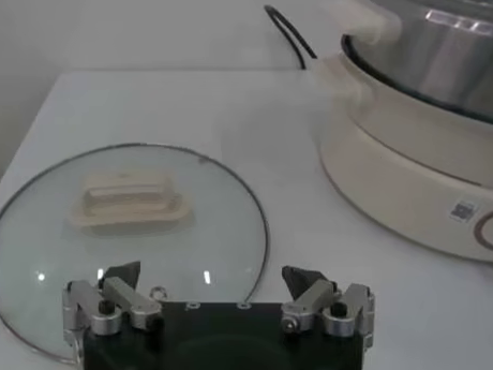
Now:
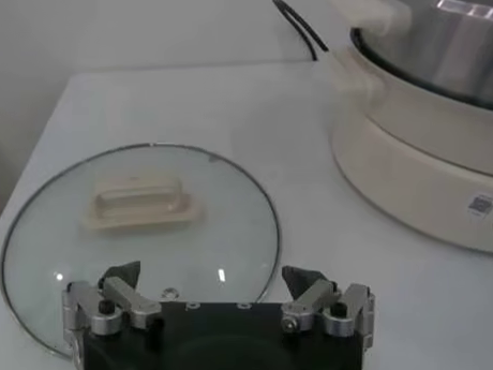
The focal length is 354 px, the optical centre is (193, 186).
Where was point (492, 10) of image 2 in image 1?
[477, 23]
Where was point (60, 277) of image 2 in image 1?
[42, 276]
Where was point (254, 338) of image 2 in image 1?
on the gripper
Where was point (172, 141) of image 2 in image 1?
[161, 141]
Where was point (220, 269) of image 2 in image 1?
[206, 271]
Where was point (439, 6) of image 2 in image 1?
[428, 18]
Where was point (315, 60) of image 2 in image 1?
[304, 69]
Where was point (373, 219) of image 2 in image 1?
[359, 224]
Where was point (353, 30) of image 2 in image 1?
[344, 37]
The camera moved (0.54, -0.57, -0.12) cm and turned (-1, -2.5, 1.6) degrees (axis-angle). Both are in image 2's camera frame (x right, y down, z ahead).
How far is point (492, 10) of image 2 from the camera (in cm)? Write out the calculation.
Same point in image 1: (477, 23)
Lens distortion: small
Without the rotation = (477, 23) rotated by (1, 2.5, -1.6) degrees = (501, 1)
Shift in x = 501 − 492 = 9 px, too small to triangulate
Depth ≈ 23.6 cm
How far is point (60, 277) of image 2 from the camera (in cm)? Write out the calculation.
Same point in image 1: (42, 276)
Lens distortion: small
Without the rotation = (42, 276) rotated by (1, 2.5, -1.6) degrees = (63, 272)
Shift in y = 272 − 277 = -5 px, too small to triangulate
Depth ≈ 32.9 cm
